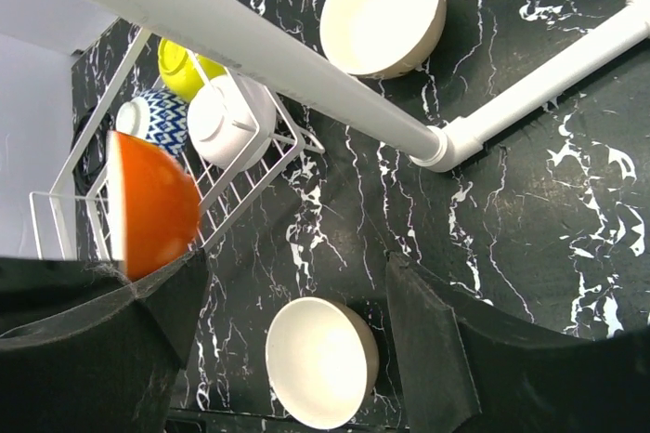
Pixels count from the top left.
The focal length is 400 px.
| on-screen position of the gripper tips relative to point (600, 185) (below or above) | below |
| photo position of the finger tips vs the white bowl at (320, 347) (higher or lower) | higher |
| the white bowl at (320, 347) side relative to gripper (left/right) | right |
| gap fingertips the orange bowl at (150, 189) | 0.150m |
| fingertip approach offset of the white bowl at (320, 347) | 0.078m |
